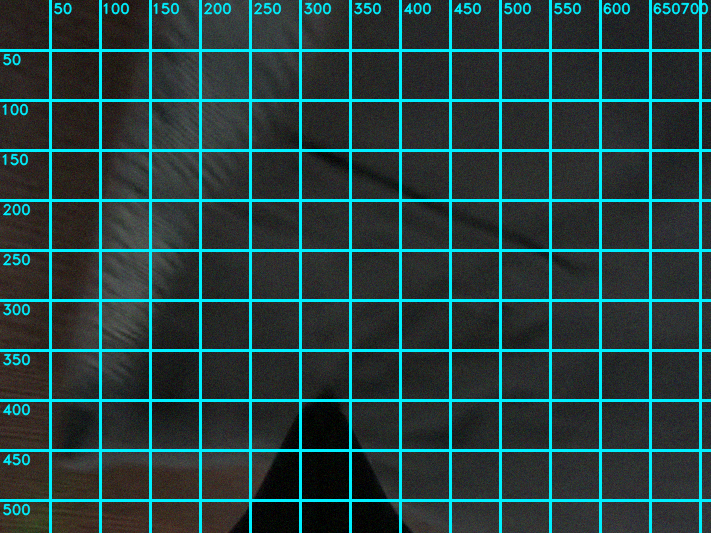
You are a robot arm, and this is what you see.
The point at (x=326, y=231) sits 88 mm from the camera.
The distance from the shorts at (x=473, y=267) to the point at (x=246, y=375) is 53 mm.
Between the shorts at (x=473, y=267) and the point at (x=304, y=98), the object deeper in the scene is the shorts at (x=473, y=267).
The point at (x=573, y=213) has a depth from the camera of 100 mm.
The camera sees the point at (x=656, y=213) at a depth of 106 mm.
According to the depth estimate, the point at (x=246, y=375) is 101 mm from the camera.
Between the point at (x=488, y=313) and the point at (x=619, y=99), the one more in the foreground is the point at (x=619, y=99).
